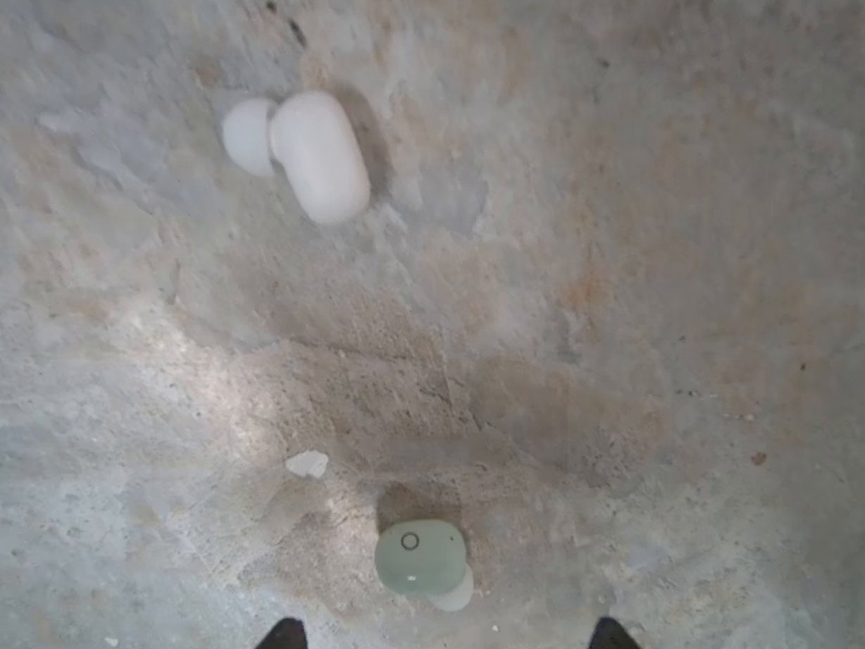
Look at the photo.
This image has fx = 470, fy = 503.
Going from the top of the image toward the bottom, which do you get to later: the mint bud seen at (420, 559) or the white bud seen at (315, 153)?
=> the mint bud
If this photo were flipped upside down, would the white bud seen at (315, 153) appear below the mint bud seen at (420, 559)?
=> yes
